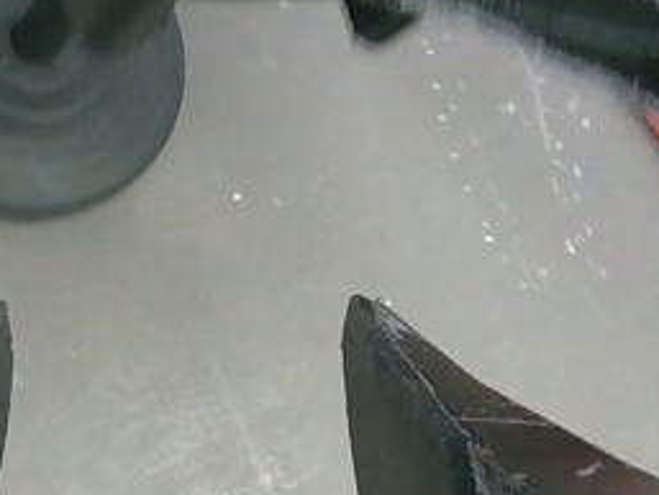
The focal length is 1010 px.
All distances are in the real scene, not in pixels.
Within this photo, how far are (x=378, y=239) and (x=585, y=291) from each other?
4.01 inches

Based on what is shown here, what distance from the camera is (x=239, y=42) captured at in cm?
37.0

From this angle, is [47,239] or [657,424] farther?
[657,424]

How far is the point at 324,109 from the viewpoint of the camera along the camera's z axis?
15.17 inches

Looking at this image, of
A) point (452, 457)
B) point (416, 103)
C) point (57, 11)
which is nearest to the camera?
point (452, 457)

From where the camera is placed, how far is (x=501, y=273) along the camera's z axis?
419mm

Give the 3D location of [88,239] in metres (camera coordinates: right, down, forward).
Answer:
(-0.082, -0.003, 0.333)

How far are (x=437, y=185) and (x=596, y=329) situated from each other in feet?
0.31

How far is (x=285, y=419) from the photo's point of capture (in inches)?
14.30

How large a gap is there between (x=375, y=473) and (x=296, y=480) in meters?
0.24

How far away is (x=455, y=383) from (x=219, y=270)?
0.25 meters

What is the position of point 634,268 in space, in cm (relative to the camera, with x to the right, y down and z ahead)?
(12.8, 0.8, 45.5)

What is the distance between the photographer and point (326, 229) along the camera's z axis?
380 millimetres

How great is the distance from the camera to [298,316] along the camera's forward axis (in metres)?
0.37

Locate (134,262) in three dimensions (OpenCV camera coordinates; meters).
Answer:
(-0.067, 0.005, 0.340)

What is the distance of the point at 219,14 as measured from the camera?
1.204 feet

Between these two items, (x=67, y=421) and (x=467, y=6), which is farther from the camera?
(x=67, y=421)

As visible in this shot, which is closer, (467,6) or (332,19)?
(467,6)

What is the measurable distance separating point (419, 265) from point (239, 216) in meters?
0.08

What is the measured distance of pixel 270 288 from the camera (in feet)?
1.20

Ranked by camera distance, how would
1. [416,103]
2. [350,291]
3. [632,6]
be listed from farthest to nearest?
[416,103] → [350,291] → [632,6]

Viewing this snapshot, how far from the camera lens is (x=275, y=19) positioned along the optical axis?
0.38 metres

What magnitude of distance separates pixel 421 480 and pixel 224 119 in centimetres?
27.2
